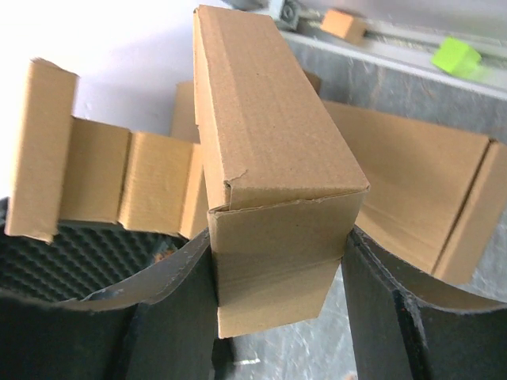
What is the length of the cardboard located at (35, 198) at its widest or tallest, whichever is longer in centimetres?

Around 13.2 cm

Between the cardboard located at (35, 198) and the brown paper box located at (100, 140), what's the distance in centimetres?

Around 6.8 cm

